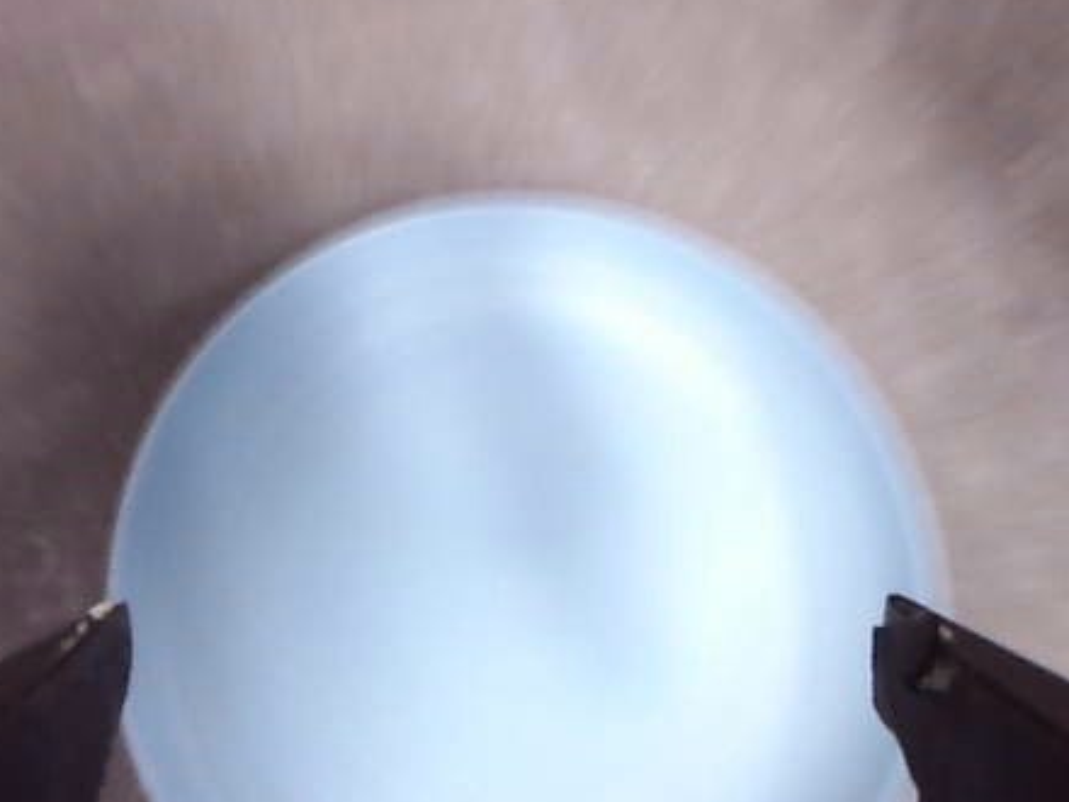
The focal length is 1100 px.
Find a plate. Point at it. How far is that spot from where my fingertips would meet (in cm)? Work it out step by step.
Where the fingertips would meet: pixel (506, 638), depth ~ 13.3 cm
Plate: pixel (523, 521), depth ~ 29.2 cm
Forward = object depth - fingertip depth = 29.2 - 13.3 = 15.9 cm
Right of the fingertips ~ 0.4 cm
Down from the fingertips ~ 0.1 cm
Total distance = sqrt(forward**2 + right**2 + down**2) = sqrt(15.9**2 + 0.4**2 + 0.1**2) = 15.9 cm
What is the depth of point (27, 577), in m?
0.274
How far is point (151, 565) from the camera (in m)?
0.259
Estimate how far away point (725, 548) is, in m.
0.299
